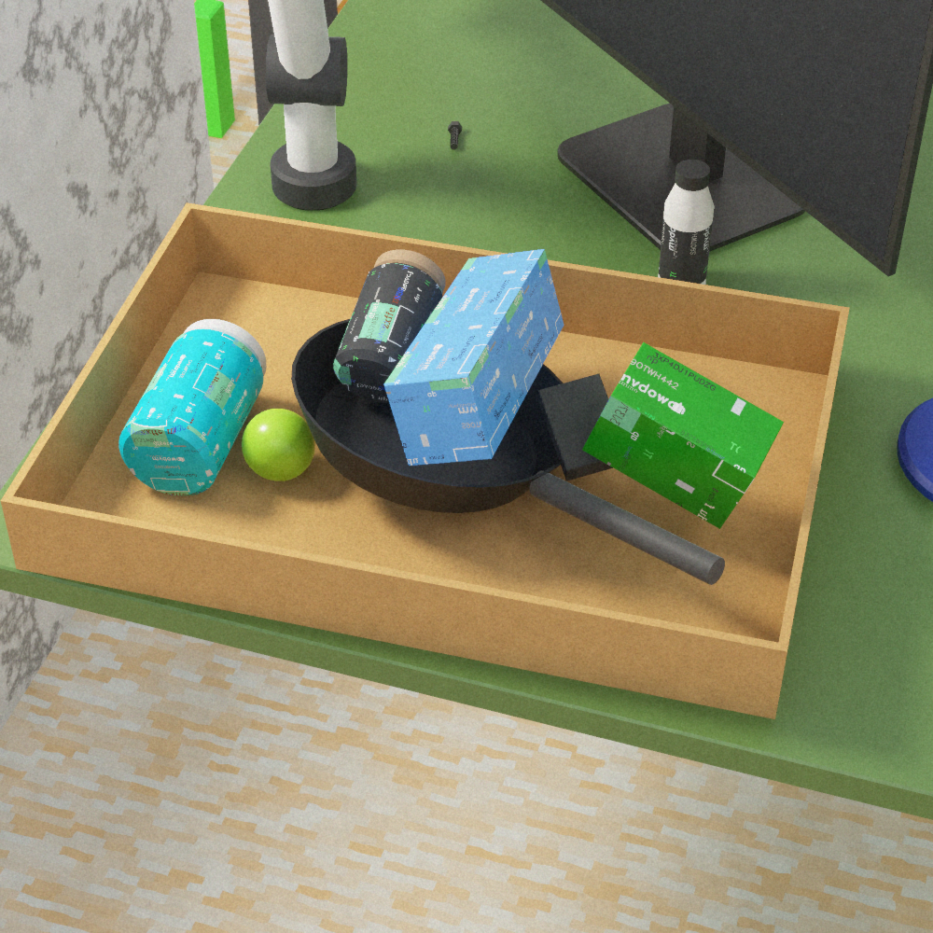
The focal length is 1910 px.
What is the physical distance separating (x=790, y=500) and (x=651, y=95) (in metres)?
0.61

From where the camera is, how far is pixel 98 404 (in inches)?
62.76

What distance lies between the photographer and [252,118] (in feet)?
11.47

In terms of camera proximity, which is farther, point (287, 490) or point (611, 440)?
point (287, 490)

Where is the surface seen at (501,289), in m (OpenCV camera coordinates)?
(0.028, -0.142, 1.536)

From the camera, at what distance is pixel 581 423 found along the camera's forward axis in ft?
4.97

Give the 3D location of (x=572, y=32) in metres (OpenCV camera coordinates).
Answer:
(0.116, -0.477, 2.096)

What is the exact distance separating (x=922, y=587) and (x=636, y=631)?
0.870 feet

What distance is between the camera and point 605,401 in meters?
1.52

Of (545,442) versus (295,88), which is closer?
(545,442)

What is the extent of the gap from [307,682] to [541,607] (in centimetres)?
118.7

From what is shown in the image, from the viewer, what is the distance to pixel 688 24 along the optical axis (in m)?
1.77

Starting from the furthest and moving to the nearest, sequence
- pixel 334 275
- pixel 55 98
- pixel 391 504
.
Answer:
pixel 55 98 > pixel 334 275 > pixel 391 504

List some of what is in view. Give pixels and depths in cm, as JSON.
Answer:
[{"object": "box", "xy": [574, 422], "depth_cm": 151.6}, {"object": "bottle", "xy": [687, 225], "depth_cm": 169.6}]

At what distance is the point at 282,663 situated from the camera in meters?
2.55

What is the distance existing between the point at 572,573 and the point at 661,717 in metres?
0.15

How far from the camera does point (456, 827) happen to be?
2.35m

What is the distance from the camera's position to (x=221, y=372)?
155.6 cm
